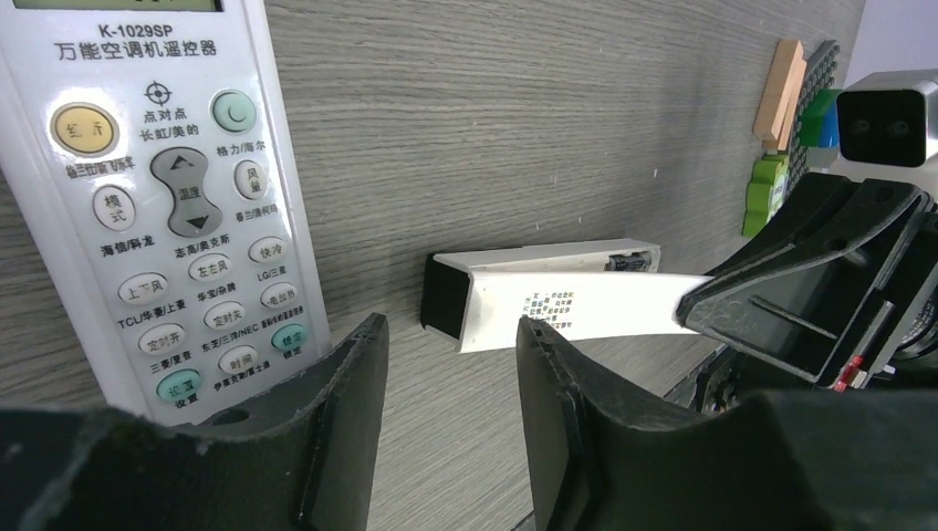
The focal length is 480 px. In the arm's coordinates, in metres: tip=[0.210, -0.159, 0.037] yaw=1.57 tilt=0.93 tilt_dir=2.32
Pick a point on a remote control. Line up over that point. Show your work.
Remote control: at (147, 163)
Where the gripper would land: (401, 301)
Gap right in the picture ≈ -0.074 m
Gap up in the picture ≈ 0.054 m
Picture right, in the arm's axes = (cos(yaw), sin(yaw)) = (cos(1.57), sin(1.57)) = (0.001, 1.000)
Picture up, in the arm's axes = (-sin(yaw), cos(yaw)) = (-1.000, 0.001)
Move = gap right × picture right + gap up × picture up = -0.074 × (0.001, 1.000) + 0.054 × (-1.000, 0.001) = (-0.054, -0.074) m
Target = tip + move = (0.210, -0.159) + (-0.054, -0.074) = (0.156, -0.233) m
Length of the move = √((-0.054)² + (-0.074)²) = 0.092 m
Lined up to begin with (within 0.02 m)? 0.092 ≥ 0.02, so no
